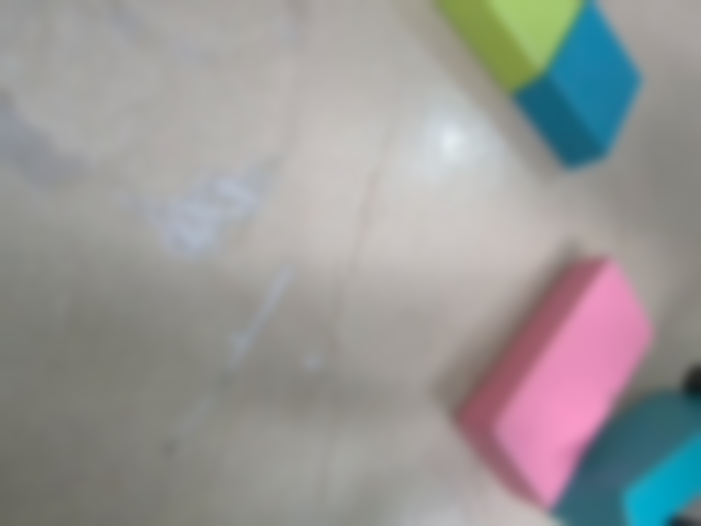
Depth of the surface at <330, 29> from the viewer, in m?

0.116 m

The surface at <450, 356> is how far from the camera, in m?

0.116 m

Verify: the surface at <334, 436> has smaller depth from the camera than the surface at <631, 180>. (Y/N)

Y

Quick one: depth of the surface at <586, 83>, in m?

0.127 m

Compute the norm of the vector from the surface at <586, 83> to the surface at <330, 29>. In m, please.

0.065 m

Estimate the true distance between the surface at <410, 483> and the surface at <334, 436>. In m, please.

0.021 m

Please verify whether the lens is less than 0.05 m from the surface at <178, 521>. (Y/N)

N

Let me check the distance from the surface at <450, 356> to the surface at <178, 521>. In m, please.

0.061 m

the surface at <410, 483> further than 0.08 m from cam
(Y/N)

Y

